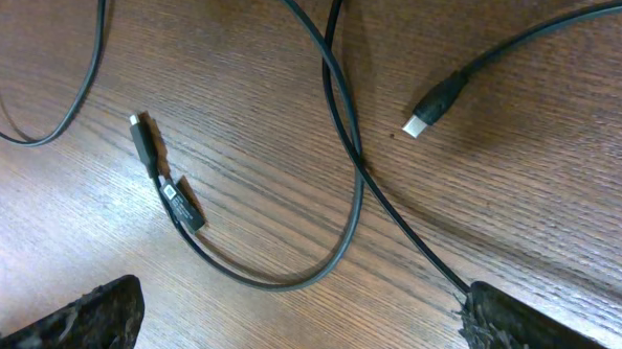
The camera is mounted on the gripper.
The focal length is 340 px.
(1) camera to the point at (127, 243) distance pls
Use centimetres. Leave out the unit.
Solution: 24.2
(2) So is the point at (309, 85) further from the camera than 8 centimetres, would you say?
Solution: Yes
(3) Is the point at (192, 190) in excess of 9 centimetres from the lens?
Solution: Yes
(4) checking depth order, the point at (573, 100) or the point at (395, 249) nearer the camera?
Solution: point at (573, 100)
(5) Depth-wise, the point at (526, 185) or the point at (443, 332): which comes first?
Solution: point at (526, 185)
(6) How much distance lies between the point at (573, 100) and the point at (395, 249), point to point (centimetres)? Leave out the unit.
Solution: 8.6
